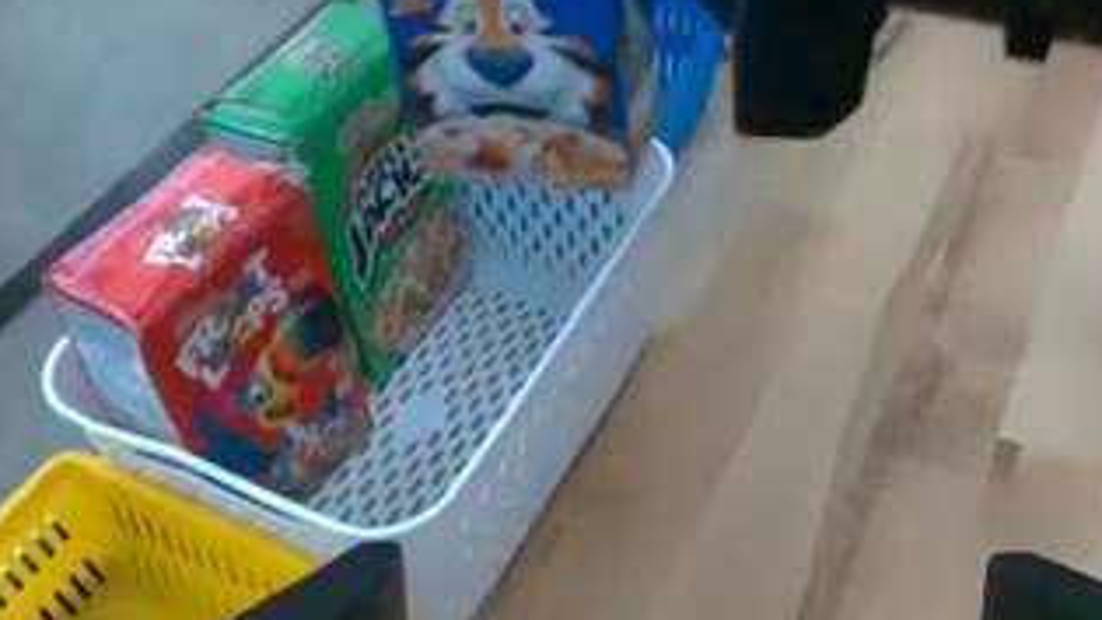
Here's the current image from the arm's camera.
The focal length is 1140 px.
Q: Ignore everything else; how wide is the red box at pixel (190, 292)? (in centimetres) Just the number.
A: 7.9
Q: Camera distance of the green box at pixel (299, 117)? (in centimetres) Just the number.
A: 36.6
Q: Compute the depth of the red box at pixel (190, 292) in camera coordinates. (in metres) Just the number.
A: 0.321
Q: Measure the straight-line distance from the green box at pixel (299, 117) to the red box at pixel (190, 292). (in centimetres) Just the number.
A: 7.8
